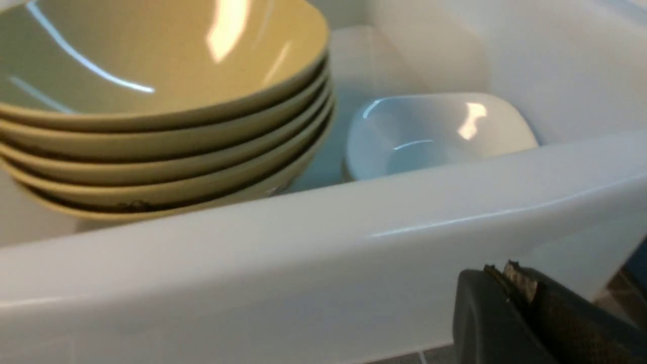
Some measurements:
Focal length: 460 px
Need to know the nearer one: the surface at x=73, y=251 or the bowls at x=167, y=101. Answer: The surface at x=73, y=251.
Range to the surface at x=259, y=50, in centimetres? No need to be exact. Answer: 36 centimetres.
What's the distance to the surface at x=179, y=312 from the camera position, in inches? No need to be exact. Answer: 6 inches.
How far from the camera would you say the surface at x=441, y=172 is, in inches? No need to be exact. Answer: 6 inches.
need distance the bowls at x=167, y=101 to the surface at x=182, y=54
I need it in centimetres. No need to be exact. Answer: 4 centimetres.
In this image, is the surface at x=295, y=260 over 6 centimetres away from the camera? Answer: Yep.
